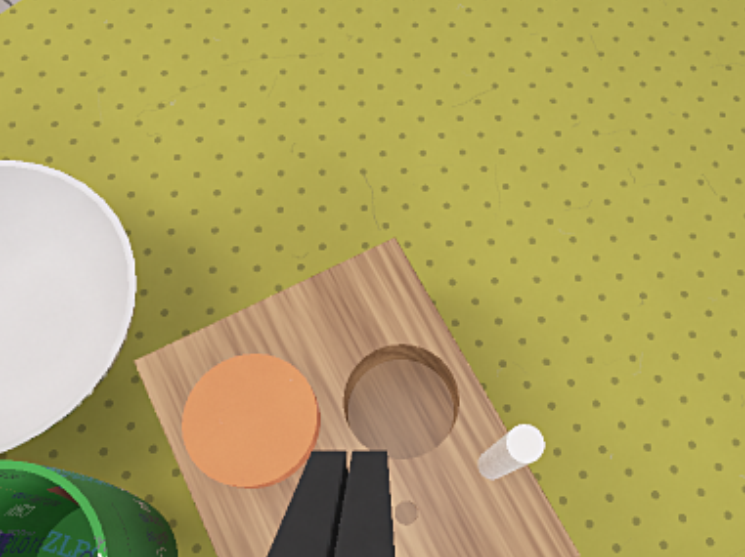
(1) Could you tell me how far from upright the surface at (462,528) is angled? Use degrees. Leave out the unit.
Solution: 90
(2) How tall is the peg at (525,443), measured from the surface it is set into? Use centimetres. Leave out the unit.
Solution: 6.5
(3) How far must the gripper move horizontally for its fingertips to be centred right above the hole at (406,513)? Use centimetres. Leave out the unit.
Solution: 1.1
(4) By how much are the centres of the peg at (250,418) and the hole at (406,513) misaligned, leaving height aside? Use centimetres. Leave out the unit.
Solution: 6.6
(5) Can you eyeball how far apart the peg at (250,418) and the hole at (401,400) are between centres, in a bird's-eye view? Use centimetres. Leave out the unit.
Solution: 5.5
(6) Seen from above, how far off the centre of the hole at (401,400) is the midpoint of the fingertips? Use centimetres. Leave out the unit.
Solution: 4.1
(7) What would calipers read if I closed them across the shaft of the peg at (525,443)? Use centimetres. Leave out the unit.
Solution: 1.1
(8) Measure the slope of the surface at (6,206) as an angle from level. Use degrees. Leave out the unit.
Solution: 50
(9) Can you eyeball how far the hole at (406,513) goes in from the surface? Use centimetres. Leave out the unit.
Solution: 0.4
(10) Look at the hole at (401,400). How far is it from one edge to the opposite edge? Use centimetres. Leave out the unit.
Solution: 4.5
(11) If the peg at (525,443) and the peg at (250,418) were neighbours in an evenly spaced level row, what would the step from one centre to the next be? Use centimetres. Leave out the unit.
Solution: 9.0
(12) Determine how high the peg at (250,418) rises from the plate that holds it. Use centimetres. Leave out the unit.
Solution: 1.2
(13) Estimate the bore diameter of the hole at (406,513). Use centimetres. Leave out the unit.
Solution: 0.9
